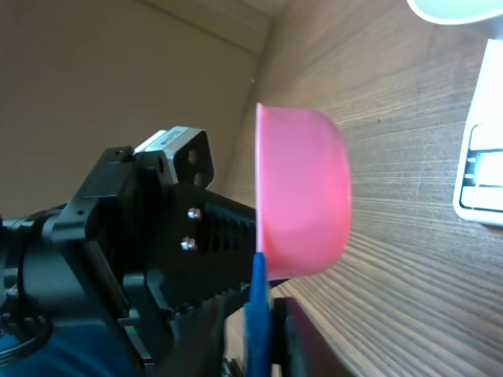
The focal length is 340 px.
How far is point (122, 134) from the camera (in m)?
0.809
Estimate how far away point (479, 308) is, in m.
0.204
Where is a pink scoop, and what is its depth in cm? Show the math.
Position in the image: (302, 169)
Opposite edges: (303, 109), (303, 275)
Apparent span = 275 - 109 = 166 px
Physical span ≈ 5.8 cm
Distance from the camera = focal length × physical span / apparent span = 340 × 5.8 / 166 = 11.9 cm
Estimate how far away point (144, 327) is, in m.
0.144
